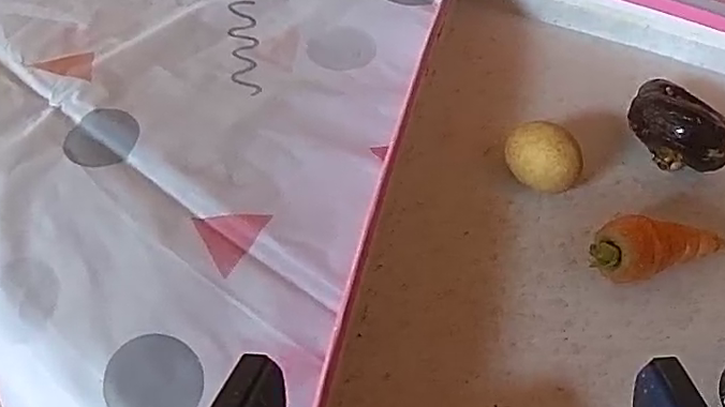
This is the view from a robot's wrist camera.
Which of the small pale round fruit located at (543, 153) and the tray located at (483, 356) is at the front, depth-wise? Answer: tray
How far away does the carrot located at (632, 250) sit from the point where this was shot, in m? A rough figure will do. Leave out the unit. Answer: 0.20
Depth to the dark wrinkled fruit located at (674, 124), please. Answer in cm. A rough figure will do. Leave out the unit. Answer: 24
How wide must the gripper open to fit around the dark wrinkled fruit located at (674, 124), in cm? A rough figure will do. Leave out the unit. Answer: 3
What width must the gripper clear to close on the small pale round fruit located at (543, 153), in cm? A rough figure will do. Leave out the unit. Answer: 3
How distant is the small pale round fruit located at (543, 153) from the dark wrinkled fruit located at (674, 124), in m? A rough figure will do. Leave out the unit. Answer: 0.06
